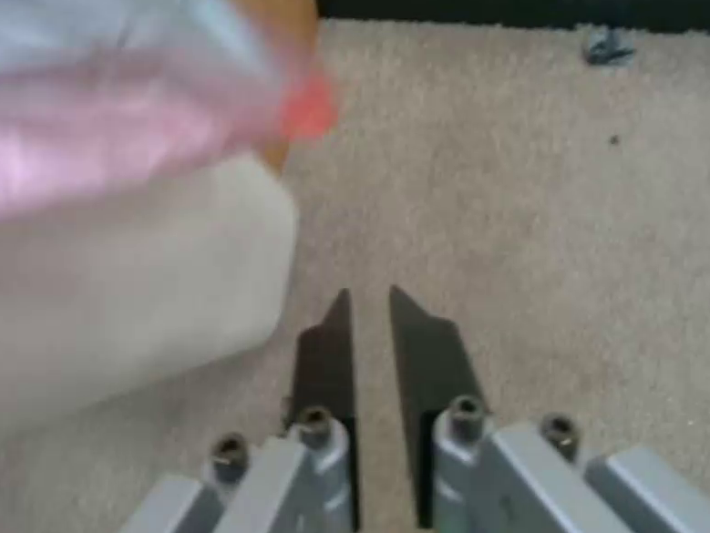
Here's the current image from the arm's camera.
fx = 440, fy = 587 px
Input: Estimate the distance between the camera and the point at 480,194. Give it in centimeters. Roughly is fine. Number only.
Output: 55
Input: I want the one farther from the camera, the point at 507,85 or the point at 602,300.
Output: point at 507,85
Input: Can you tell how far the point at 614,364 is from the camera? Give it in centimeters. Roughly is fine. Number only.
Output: 46
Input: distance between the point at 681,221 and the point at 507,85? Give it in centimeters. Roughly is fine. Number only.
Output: 24
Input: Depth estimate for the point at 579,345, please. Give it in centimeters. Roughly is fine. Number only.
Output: 47
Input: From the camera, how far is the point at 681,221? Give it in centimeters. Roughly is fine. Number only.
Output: 52
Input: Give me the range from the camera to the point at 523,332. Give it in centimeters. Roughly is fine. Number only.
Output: 47
